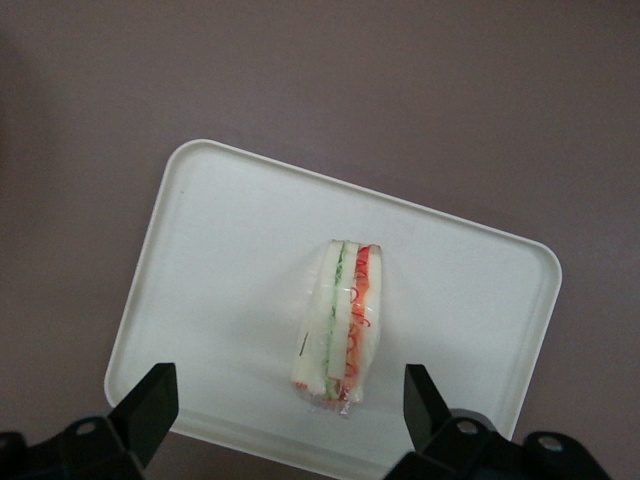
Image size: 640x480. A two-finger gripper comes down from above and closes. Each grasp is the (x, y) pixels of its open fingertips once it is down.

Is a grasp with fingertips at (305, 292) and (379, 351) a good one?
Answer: Yes

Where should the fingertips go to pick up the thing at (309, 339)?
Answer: [[298, 307], [387, 327]]

